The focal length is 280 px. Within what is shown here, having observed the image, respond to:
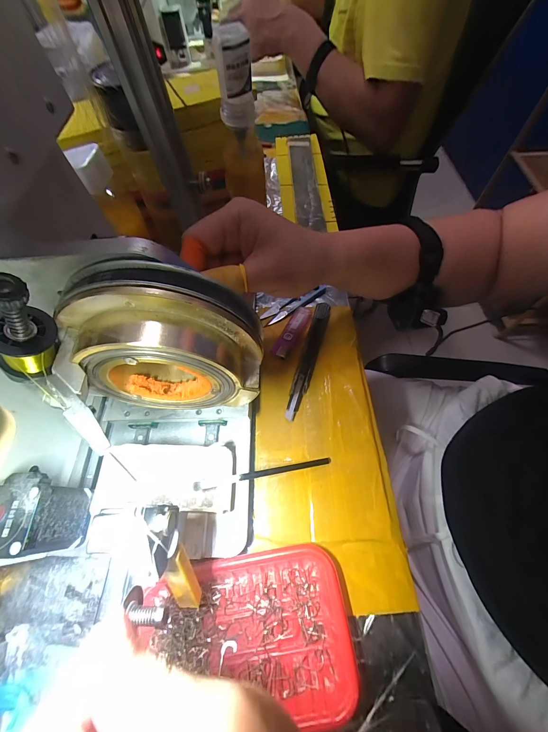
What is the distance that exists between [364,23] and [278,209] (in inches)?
14.75

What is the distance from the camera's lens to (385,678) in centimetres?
21.2

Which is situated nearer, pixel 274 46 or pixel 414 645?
pixel 414 645

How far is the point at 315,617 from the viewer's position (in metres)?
0.229

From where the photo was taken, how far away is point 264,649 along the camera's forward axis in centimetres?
22.2

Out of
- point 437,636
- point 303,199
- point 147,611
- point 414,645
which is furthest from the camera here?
point 303,199

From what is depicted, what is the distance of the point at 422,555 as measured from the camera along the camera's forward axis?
1.180ft

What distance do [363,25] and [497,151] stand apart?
910 millimetres

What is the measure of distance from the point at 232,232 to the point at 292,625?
31.5 cm

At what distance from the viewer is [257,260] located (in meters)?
0.218

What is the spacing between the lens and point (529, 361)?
1235 millimetres

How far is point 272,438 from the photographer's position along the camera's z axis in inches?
11.75

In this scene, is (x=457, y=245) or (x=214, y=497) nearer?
(x=214, y=497)

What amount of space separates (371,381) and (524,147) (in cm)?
134.8

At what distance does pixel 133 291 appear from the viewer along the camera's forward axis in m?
0.133

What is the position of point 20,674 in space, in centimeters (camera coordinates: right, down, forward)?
(-20.1, 24.5, 22.4)

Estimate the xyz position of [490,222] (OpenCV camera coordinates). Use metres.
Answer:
(0.237, -0.156, 0.309)

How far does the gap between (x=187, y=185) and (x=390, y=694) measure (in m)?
0.458

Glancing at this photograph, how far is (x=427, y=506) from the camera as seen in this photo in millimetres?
363

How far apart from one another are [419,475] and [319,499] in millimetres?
206

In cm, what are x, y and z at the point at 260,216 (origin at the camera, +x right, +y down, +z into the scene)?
(-1.1, -11.7, 22.2)

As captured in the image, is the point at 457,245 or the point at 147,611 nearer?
the point at 147,611

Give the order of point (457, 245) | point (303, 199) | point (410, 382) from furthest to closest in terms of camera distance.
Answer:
point (410, 382)
point (303, 199)
point (457, 245)
